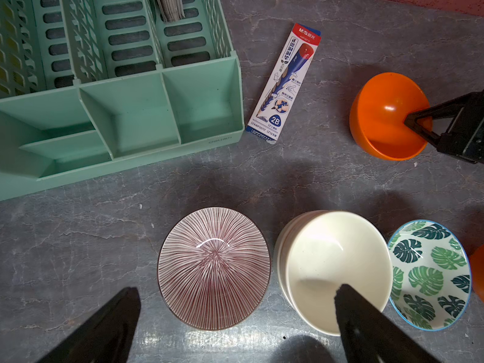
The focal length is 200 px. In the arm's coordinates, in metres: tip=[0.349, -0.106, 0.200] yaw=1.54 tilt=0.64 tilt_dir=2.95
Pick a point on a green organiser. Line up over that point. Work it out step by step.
Green organiser: at (72, 117)
Where the gripper would land: (221, 245)
Offset right in the picture: about -0.176 m
Offset up in the picture: about 0.140 m
Picture right, in the arm's axes = (cos(yaw), sin(yaw)) = (cos(1.54), sin(1.54)) = (0.031, 1.000)
Picture up, in the arm's axes = (-sin(yaw), cos(yaw)) = (-1.000, 0.031)
Move = offset right * picture right + offset up * picture up = -0.176 * (0.031, 1.000) + 0.140 * (-1.000, 0.031) = (-0.145, -0.172) m
New position = tip + move = (0.349, -0.106) + (-0.145, -0.172) = (0.204, -0.278) m
Distance to move = sqrt((-0.145)^2 + (-0.172)^2) = 0.225 m
Lined up to begin with (within 0.02 m)? 0.225 >= 0.02, so no
